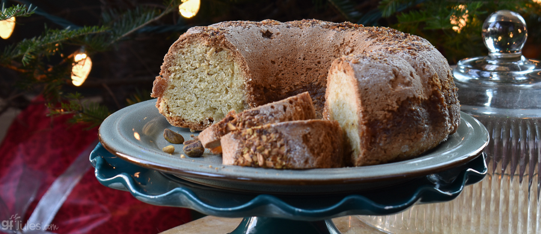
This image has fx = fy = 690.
Compute the real length of the bundt cake at (322, 65).
a: 96.8 centimeters b: 24.9 centimeters c: 49.1 centimeters
Answer: b
What's the physical length of the cake slice at (287, 146)?
a: 12.1 centimeters b: 8.0 centimeters c: 18.2 centimeters
Answer: b
Could you tell me the width of the glass dome knob?
a: 3.8 centimeters b: 2.5 centimeters
Answer: a
What depth would a depth sensor at the camera report for the bundt cake at (322, 65)?
a: 35.7 centimeters b: 60.2 centimeters
Answer: b
Based on this photo, what's the distance between the glass dome knob at (504, 34) and the cake slice at (287, 146)?
a: 23.5 centimeters b: 47.1 centimeters
Answer: a
Let me know the length of the gray plate.
a: 10.4 centimeters b: 15.8 centimeters c: 35.9 centimeters d: 23.8 centimeters
Answer: d
